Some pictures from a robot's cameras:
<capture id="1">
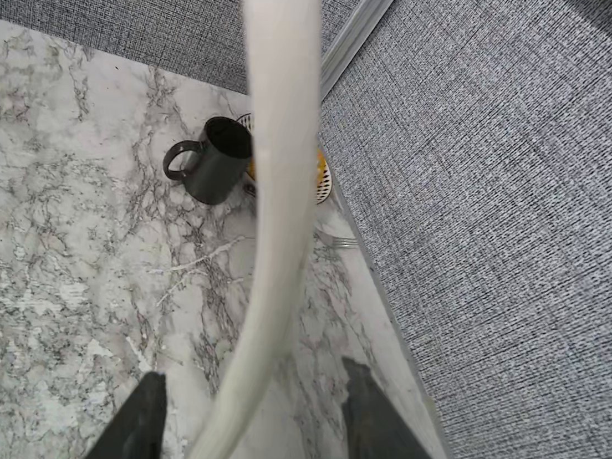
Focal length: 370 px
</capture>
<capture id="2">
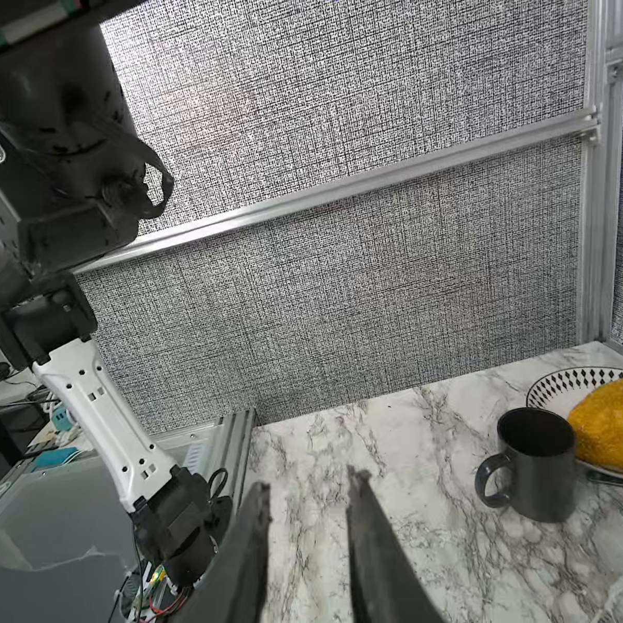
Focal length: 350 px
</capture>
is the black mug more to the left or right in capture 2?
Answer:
Right.
